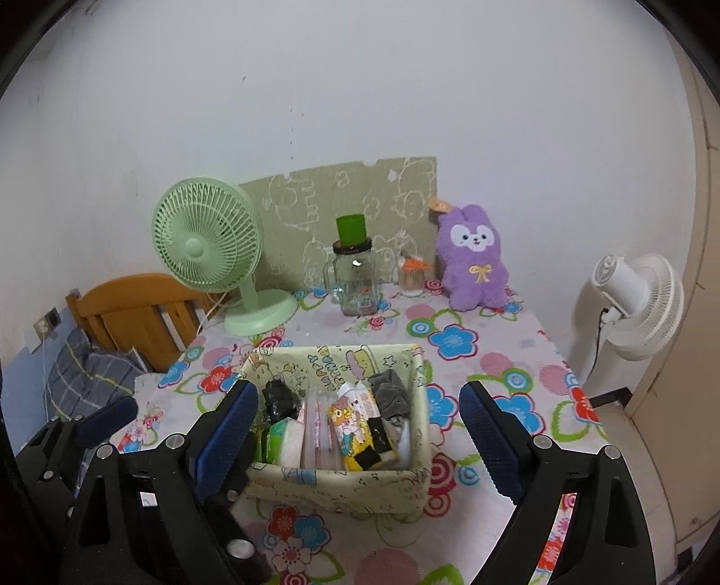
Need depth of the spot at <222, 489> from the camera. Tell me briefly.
0.075 metres.
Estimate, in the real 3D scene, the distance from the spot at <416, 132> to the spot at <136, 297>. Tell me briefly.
Best guess: 0.938 metres.
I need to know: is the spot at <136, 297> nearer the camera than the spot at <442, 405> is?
No
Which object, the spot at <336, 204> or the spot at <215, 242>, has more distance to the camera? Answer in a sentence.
The spot at <336, 204> lies farther out.
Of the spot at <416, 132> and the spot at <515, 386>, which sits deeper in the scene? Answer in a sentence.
I'd go with the spot at <416, 132>.
